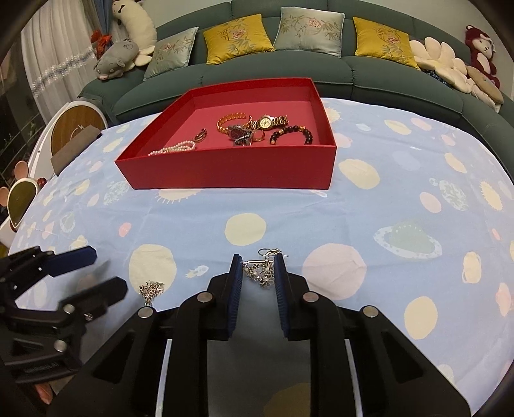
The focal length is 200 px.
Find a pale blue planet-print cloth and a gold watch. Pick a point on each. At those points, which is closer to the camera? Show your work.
Pale blue planet-print cloth: pixel (409, 233), depth ≈ 13.5 cm
Gold watch: pixel (266, 122), depth ≈ 26.2 cm
Depths: 13.5 < 26.2
Closer: pale blue planet-print cloth
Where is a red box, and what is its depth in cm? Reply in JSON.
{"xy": [288, 164], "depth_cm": 16.3}
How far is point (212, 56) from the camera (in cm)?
93.5
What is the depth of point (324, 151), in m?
0.147
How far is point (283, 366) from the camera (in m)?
0.093
